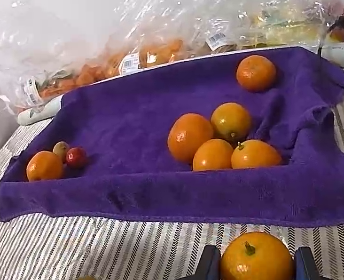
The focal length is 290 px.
Input: In this picture, how far from the camera is the mandarin at <257, 269>?
Output: The depth is 9.4 centimetres.
Input: distance from camera to the point at <101, 184>?
Output: 21.8 centimetres from the camera.
Input: how far between the mandarin at <257, 269> and the point at <134, 37>
Output: Straight line: 46.5 centimetres.
